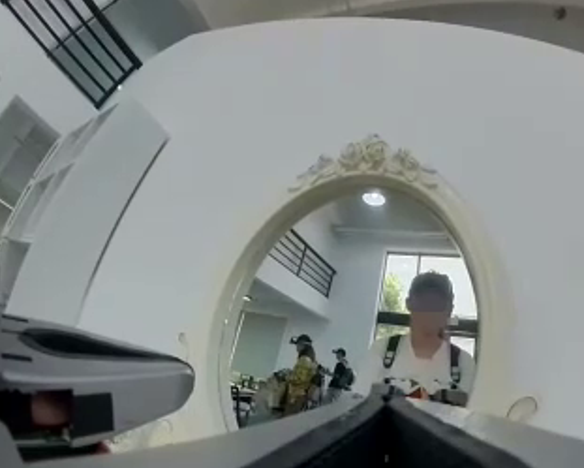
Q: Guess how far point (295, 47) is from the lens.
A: about 108.7 centimeters
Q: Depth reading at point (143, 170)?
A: about 107.2 centimeters
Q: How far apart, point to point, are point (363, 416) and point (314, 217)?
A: about 52.8 centimeters
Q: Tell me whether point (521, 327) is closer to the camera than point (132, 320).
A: yep
